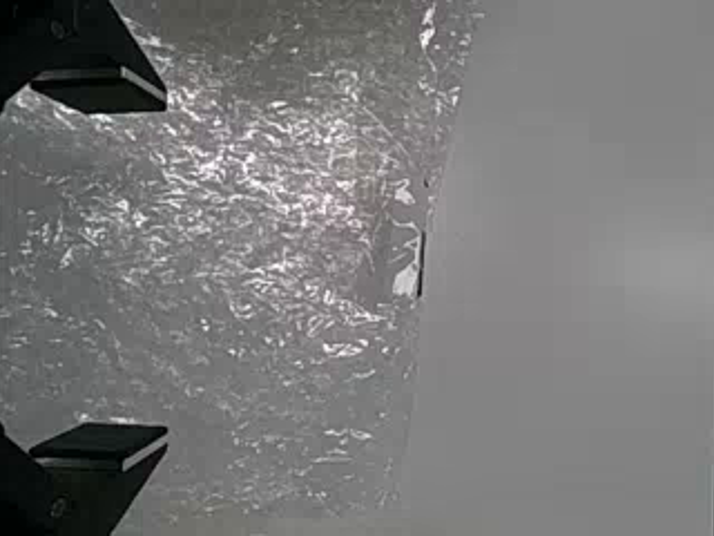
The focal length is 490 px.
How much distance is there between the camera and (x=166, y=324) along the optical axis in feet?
0.599

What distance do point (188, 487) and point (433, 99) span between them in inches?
7.49

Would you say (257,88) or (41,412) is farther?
(257,88)

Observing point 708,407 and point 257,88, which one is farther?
point 708,407

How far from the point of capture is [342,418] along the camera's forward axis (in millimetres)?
198

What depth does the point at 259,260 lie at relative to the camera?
0.635 ft

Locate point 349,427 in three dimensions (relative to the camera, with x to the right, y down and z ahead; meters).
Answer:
(-0.003, 0.065, 0.199)

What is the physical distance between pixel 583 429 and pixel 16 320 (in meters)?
0.267

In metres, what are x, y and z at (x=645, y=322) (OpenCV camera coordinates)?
(0.175, 0.033, 0.281)

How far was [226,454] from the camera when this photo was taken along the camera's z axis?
0.610 ft

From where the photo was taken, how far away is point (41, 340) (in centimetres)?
17.4

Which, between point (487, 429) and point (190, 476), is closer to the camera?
point (190, 476)

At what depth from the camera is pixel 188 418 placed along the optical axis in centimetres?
18.3

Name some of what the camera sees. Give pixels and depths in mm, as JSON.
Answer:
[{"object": "bubble wrap", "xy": [235, 244], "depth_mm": 192}]

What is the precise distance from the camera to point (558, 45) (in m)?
0.282

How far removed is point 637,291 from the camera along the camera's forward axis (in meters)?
0.282

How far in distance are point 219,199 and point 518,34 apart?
20.0 cm

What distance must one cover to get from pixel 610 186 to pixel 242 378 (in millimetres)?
237
